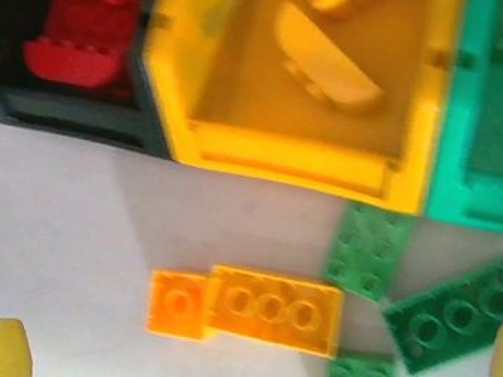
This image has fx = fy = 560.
1. If the black bin at pixel (57, 107) were slid straight up to the top edge of the photo, would it still be in the right half?
No
2. If the image were flipped top to bottom before planning, on which side, right or left, would the black bin at pixel (57, 107) appear?
Left
